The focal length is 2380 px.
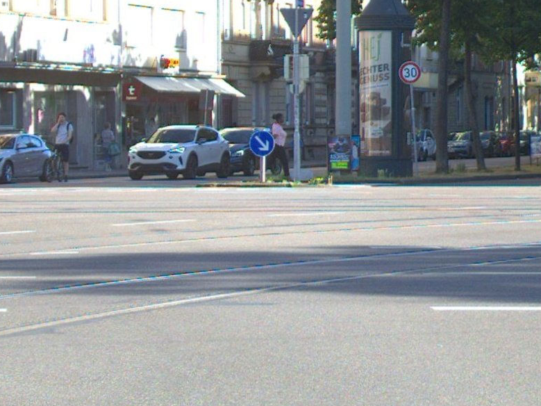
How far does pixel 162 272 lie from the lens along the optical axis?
20.4 meters

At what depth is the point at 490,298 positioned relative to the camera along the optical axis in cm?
1782

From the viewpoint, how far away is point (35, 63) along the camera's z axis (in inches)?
3014

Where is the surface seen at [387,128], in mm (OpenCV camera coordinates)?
(3220, -2012, 65160)

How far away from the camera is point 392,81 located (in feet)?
214

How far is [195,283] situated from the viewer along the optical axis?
19008 millimetres

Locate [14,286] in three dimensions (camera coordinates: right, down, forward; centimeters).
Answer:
(-201, 65, 1887)

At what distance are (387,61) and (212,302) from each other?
158 feet

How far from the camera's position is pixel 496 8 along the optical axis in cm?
7420

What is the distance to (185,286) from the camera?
61.9 feet

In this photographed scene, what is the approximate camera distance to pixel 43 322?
15665 mm

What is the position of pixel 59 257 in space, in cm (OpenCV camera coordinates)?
(-197, 50, 2231)

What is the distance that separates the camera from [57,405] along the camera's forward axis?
37.9ft
